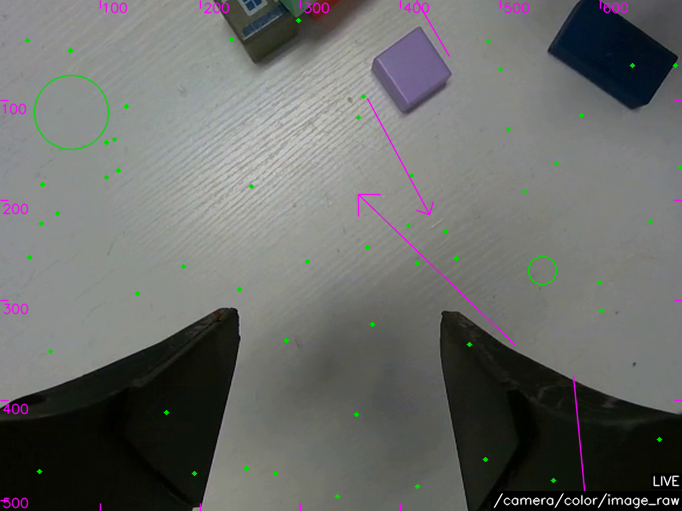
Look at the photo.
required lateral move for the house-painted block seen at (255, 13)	left
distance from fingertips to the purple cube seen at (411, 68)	152mm
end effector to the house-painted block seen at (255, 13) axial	147mm
